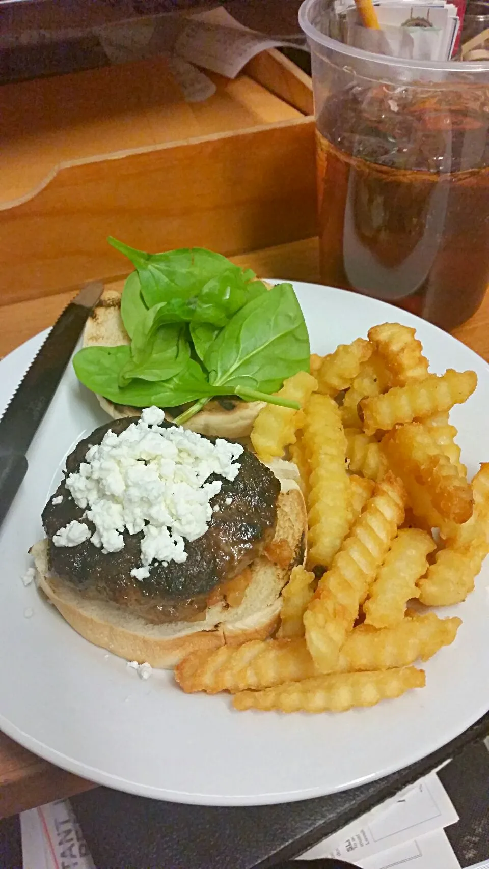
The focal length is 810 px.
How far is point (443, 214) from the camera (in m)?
0.405
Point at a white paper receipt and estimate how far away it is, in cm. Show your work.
Position in the image: (391, 824)
Endpoints: (301, 858), (447, 797)
Size in pixels = √((447 − 301)² + (858 − 797)²) = 158 px
True size ≈ 7.7 cm
Distance from the camera = focal length × true size ÷ size in pixels = 810 × 7.7 ÷ 158 = 39.5 cm
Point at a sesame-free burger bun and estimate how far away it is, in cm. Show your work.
Position in the image: (215, 619)
Endpoints: (79, 633), (304, 560)
Size in pixels = √((304 − 79)² + (633 − 560)²) = 237 px
True size ≈ 10.0 cm
Distance from the camera = focal length × true size ÷ size in pixels = 810 × 10.0 ÷ 237 = 34.2 cm
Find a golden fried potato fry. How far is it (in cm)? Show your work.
Position in the image: (300, 662)
Endpoints: (175, 675), (454, 634)
Size in pixels = √((454 − 175)² + (675 − 634)²) = 282 px
True size ≈ 10.9 cm
Distance from the camera = focal length × true size ÷ size in pixels = 810 × 10.9 ÷ 282 = 31.3 cm
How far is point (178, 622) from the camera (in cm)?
34.2
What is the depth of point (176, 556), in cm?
32.5
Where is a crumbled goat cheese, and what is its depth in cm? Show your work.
Position in the image: (152, 487)
Endpoints: (59, 533), (240, 446)
Size in pixels = √((240 − 59)² + (533 − 446)²) = 201 px
True size ≈ 8.1 cm
Distance from the camera = focal length × true size ÷ size in pixels = 810 × 8.1 ÷ 201 = 32.6 cm
